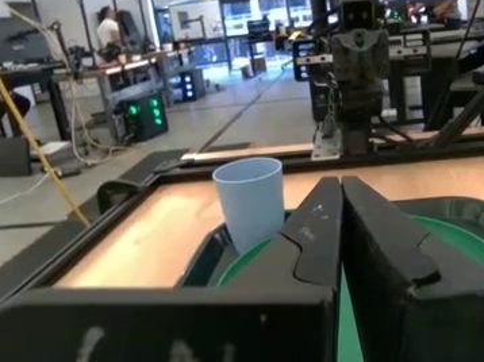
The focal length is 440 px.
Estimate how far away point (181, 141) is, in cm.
424.8
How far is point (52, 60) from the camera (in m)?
3.99
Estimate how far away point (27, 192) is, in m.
3.41
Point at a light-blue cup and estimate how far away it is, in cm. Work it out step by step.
Location: (258, 195)
Endpoints: (223, 211), (282, 194)
Span in pixels = √((282 − 223)² + (211 − 194)²) = 61 px
Real span ≈ 6.6 cm
Distance from the camera = focal length × real span / span in pixels = 440 × 6.6 / 61 = 47.6 cm
